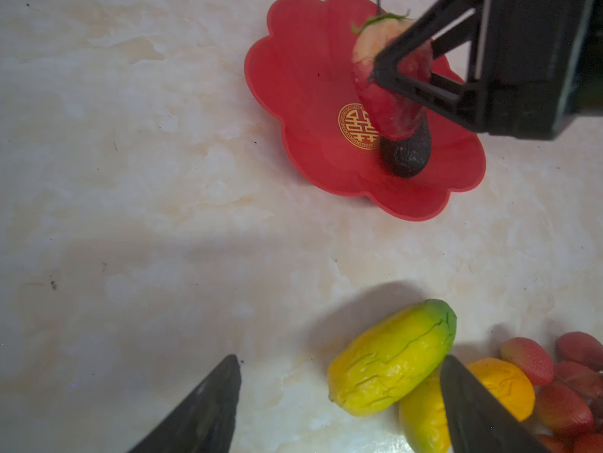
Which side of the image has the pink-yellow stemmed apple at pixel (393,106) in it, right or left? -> Right
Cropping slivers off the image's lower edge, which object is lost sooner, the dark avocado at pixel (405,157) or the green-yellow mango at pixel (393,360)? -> The green-yellow mango
